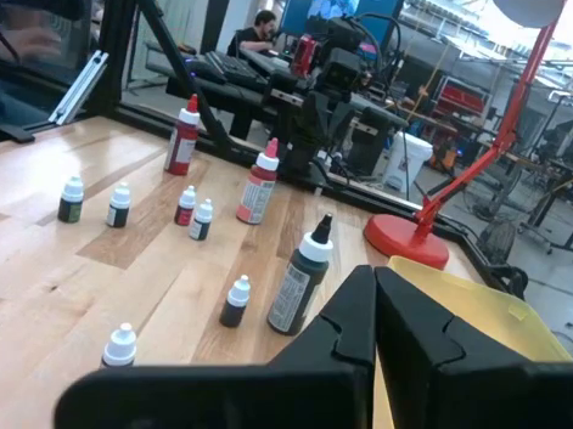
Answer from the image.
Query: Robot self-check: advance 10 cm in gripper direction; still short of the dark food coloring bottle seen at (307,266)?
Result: yes
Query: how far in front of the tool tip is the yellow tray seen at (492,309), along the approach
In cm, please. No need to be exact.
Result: 31 cm from the fingertips.
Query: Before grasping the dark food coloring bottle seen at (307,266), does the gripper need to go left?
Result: yes
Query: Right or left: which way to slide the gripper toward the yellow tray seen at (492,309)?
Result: Right!
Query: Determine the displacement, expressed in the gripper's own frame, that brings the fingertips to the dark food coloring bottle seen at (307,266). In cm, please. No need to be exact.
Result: Move 3 cm to the left, 11 cm down and 20 cm forward.
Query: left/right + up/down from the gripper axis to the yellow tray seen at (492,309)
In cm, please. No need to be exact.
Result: Aligning the claw with the yellow tray seen at (492,309) in the gripper frame takes 18 cm to the right and 22 cm down.
